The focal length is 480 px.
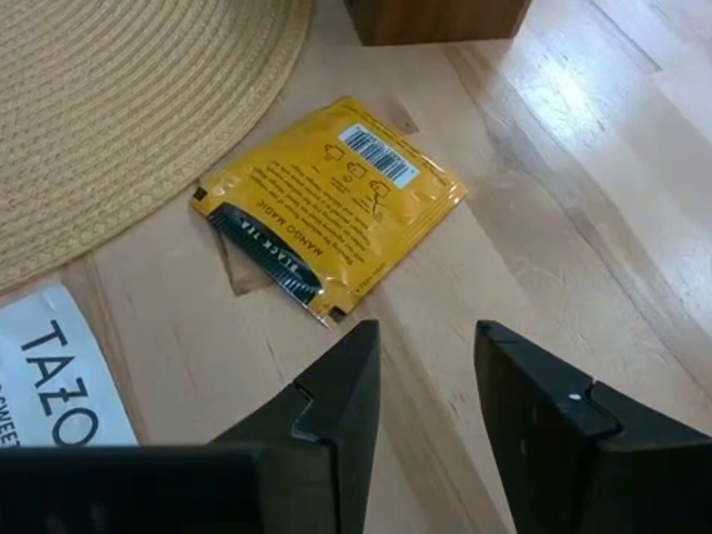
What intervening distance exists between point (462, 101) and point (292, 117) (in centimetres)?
7.3

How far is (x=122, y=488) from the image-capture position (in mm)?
36

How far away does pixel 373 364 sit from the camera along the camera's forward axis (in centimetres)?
8.4

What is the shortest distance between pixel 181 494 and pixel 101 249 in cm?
13.1

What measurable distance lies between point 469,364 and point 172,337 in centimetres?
8.7

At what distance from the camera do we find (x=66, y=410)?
125 mm

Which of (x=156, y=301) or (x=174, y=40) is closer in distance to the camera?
(x=156, y=301)

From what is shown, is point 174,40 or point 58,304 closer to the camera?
point 58,304

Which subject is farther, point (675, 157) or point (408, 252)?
point (675, 157)

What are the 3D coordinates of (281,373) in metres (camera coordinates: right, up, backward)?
(-0.021, -0.030, -0.138)

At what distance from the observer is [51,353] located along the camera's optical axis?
13.2cm

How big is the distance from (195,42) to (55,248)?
101mm

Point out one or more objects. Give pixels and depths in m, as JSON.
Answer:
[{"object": "glossy yellow sachet", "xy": [328, 200], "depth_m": 0.162}]

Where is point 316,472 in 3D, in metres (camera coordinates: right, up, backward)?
(-0.004, -0.020, -0.046)

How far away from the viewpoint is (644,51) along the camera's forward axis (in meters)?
0.240

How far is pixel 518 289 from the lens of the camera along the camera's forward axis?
16.1cm

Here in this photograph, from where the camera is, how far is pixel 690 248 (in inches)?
7.05

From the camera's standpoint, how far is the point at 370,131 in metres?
0.180
